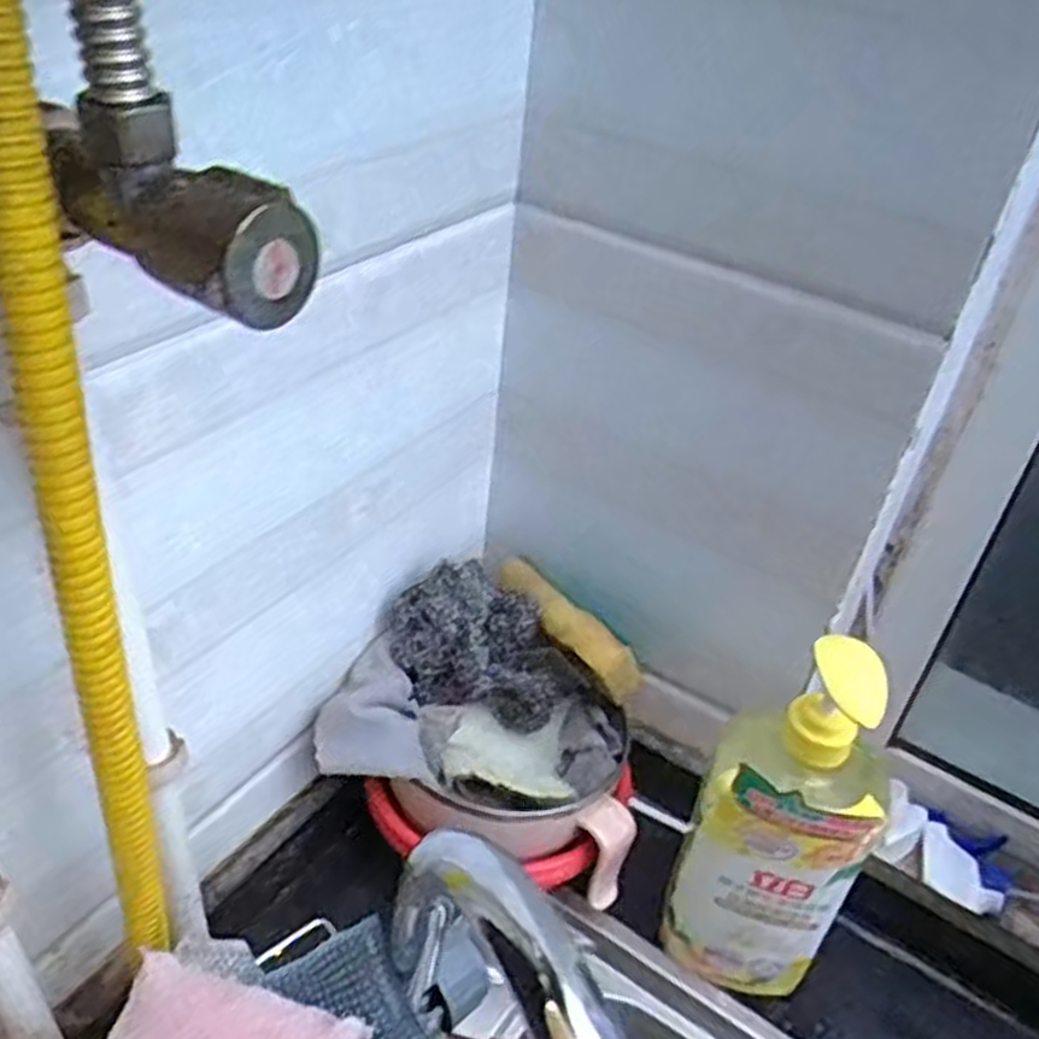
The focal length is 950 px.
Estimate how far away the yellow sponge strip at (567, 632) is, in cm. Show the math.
Edge pixels: (508, 558), (638, 689)
Actual span ≈ 12.0 cm
Span in pixels = √((638 - 508)² + (689 - 558)²) = 185 px
Depth = focal length × actual span / span in pixels = 950 × 12.0 / 185 = 61.6 cm
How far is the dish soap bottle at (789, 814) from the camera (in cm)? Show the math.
Edge pixels: (860, 640), (720, 987)
Actual span ≈ 21.7 cm
Span in pixels = √((860 - 720)² + (987 - 640)²) = 374 px
Depth = focal length × actual span / span in pixels = 950 × 21.7 / 374 = 55.1 cm
